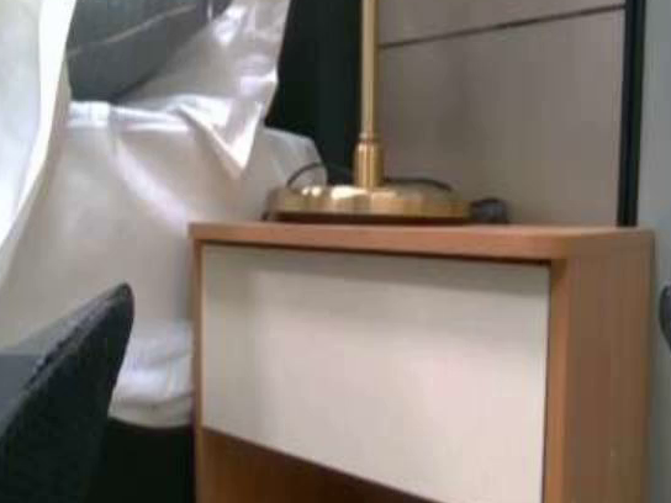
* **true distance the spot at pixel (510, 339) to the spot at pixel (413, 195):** 188 mm.
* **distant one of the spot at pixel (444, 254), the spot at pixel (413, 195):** The spot at pixel (413, 195).
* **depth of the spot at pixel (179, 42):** 639 mm.
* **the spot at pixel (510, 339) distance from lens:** 413 mm.
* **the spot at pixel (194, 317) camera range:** 618 mm.
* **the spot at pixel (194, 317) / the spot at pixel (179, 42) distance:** 217 mm.
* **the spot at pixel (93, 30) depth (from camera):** 586 mm.
